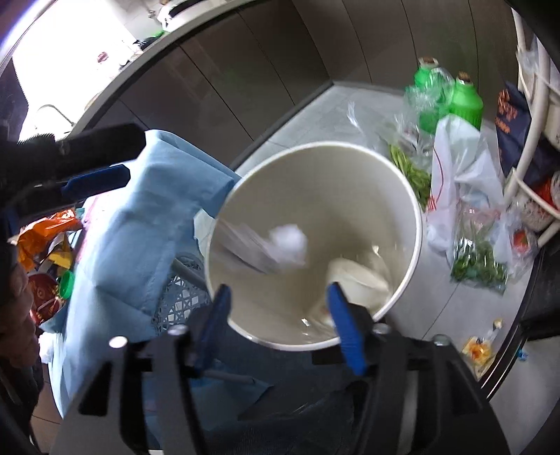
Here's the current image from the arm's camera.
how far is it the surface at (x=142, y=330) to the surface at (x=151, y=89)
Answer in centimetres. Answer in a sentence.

The straight-line distance between the surface at (x=142, y=330) and the surface at (x=151, y=89) is 93 cm.

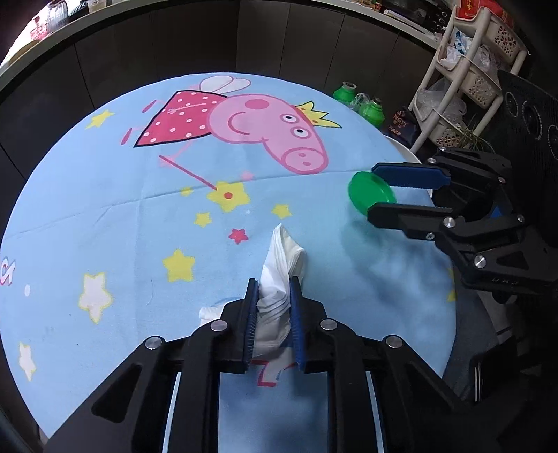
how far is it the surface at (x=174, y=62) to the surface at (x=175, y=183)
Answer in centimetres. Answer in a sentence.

The straight-line distance between the surface at (x=174, y=62) and the surface at (x=175, y=183) is 95 cm.

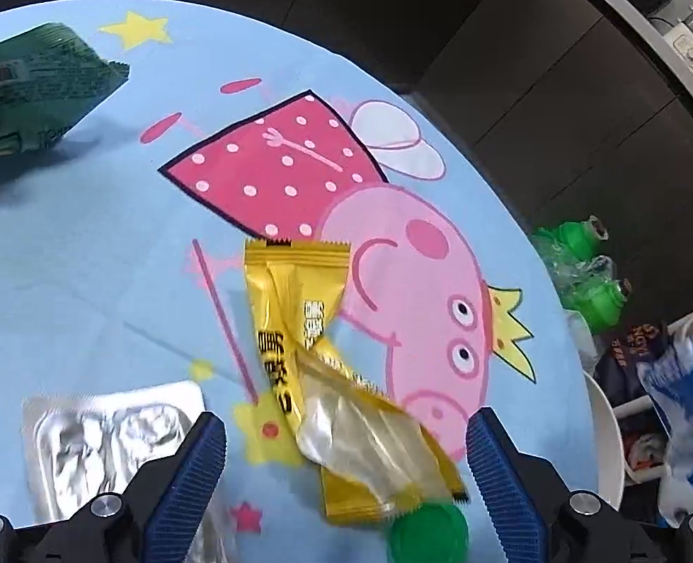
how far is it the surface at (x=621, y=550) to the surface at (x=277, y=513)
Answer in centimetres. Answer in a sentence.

The straight-line distance between the surface at (x=621, y=550) and the surface at (x=277, y=513) is 12 cm.

